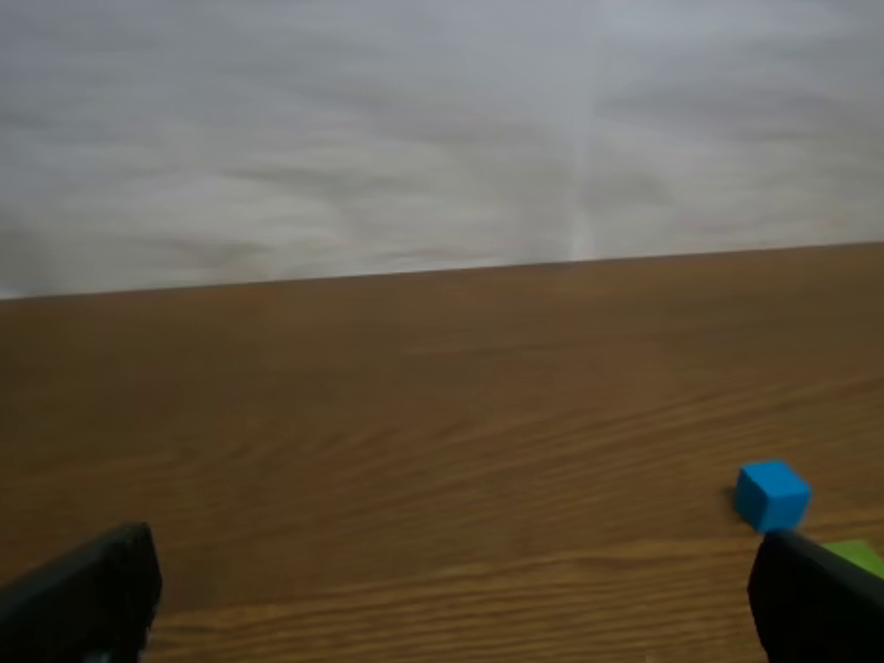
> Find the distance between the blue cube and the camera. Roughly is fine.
roughly 328 mm
